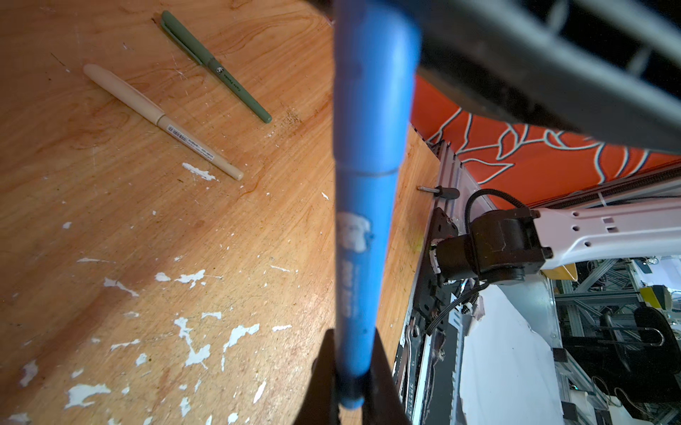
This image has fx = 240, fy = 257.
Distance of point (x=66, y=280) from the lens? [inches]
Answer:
6.1 in
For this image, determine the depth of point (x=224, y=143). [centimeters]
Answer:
24.9 cm
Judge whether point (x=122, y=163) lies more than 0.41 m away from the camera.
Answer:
nope
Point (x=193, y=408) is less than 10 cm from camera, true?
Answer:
nope
